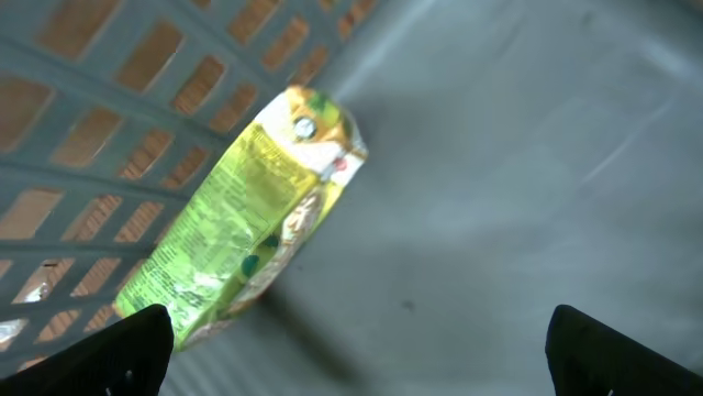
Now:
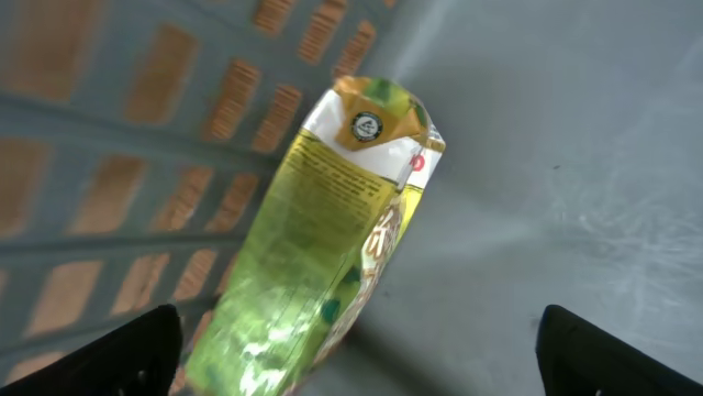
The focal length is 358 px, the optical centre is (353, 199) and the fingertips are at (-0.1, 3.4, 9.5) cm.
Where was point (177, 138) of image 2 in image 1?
[152, 105]
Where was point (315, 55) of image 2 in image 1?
[275, 64]
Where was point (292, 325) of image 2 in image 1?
[216, 272]
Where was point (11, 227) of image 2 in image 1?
[8, 146]
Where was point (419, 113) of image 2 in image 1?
[346, 126]
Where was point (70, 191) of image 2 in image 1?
[59, 129]
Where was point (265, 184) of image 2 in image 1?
[215, 157]
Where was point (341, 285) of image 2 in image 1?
[262, 245]
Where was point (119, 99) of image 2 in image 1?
[116, 67]
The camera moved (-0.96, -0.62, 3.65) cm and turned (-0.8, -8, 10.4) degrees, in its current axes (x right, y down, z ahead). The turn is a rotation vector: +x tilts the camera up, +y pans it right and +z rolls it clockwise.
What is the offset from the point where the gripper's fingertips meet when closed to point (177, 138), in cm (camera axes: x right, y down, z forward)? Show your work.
In image 1: (152, 105)
Lens distortion: small, but there's too little parallax to triangulate reliably
Estimated depth ~ 10.3 cm
Right of the camera = (x - centre x) * depth / focal length = (177 - 353) * 10.3 / 358 = -5.1 cm
Down from the camera = (y - centre y) * depth / focal length = (138 - 199) * 10.3 / 358 = -1.8 cm
From the fingertips = (right, down, depth) - fingertips = (-5.1, -1.8, 10.3) - (-0.1, 3.4, 9.5) = (-5.0, -5.2, 0.8) cm
Between the fingers? no
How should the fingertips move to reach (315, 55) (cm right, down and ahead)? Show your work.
In image 1: (275, 64)
Lens distortion: small
Corrected for the turn = (275, 64) rotated by (0.8, 8, -10.4) degrees = (303, 73)
Disparity in y = 73 - 55 = 18 px
Pixels from centre = 73 - 199 = -126 px
Depth = (focal length * move down - pixels from centre * move ahead) / disparity = (358 * (-0.62) - (-126) * 3.65) / 18 = (-221.96 - (-459.9)) / 18 = 237.94 / 18 = 13.2 cm
Right of the camera = (x - centre x) * depth / focal length = (315 - 353) * 13.2 / 358 = -1.4 cm
Down from the camera = (y - centre y) * depth / focal length = (55 - 199) * 13.2 / 358 = -5.3 cm
From the fingertips = (right, down, depth) - fingertips = (-1.4, -5.3, 13.2) - (-0.1, 3.4, 9.5) = (-1.3, -8.7, 3.7) cm
Between the fingers? no
